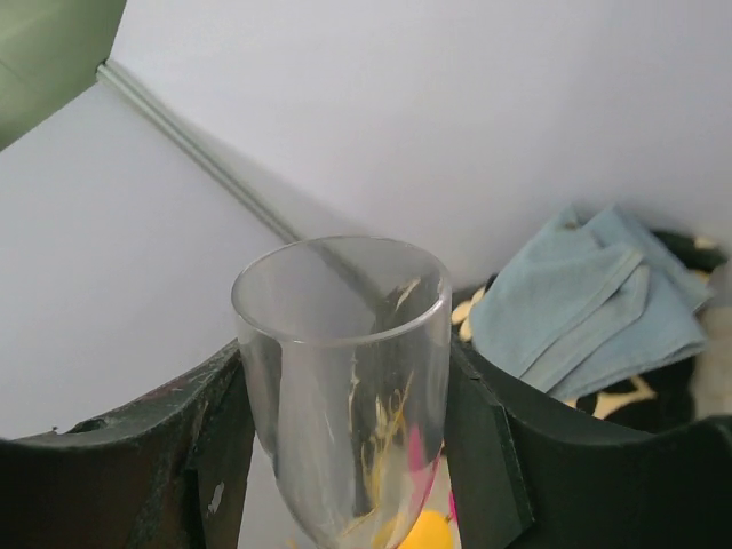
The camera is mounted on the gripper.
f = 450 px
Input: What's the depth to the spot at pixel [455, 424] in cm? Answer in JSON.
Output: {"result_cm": 11.4}
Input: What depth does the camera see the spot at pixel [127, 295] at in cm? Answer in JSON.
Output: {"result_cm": 82.5}
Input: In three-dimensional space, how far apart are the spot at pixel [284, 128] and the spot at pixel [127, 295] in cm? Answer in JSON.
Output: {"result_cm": 42.2}
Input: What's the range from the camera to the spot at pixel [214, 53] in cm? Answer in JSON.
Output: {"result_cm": 73.8}
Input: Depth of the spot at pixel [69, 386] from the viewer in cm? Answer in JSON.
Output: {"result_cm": 74.5}
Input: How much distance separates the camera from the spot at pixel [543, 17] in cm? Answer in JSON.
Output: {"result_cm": 49.7}
